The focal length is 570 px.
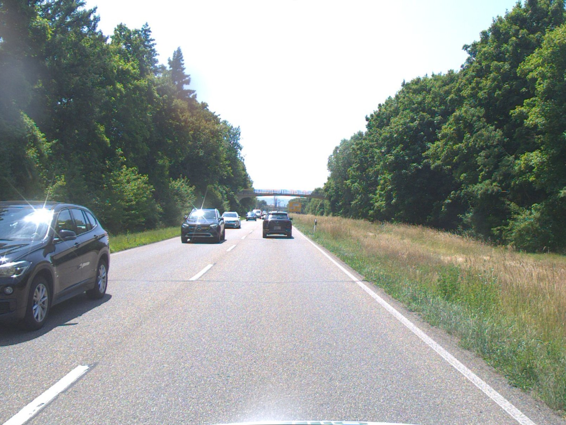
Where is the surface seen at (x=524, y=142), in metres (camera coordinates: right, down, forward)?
(15.49, -4.30, 36.41)

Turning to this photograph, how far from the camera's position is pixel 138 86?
44.8 m

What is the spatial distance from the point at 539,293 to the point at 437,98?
45.4 m

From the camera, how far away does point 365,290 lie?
11.2 meters

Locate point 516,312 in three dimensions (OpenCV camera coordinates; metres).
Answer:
(3.75, 1.53, 9.12)

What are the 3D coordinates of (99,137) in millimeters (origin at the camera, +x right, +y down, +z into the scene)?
(-12454, -4848, 39017)

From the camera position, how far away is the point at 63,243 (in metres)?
8.72

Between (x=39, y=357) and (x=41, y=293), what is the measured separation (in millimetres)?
1953

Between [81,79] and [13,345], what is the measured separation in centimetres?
3432

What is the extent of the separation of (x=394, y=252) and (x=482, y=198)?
72.9 ft

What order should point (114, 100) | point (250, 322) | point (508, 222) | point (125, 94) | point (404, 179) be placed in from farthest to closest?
point (404, 179) > point (125, 94) > point (114, 100) > point (508, 222) > point (250, 322)

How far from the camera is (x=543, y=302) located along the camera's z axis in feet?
28.0

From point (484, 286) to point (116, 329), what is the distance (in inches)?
265

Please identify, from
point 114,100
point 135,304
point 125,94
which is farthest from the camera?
point 125,94

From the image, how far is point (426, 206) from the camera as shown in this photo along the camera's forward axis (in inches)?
2297

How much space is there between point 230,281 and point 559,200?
26458 millimetres

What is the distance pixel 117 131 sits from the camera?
44.4 meters

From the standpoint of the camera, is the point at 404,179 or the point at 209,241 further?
the point at 404,179

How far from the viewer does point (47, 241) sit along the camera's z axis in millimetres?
8609

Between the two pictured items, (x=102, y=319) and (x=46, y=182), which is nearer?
(x=102, y=319)

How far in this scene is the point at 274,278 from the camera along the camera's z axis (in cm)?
1346

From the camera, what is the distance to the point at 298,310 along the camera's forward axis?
29.6 feet

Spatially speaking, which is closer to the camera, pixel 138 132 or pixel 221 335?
pixel 221 335
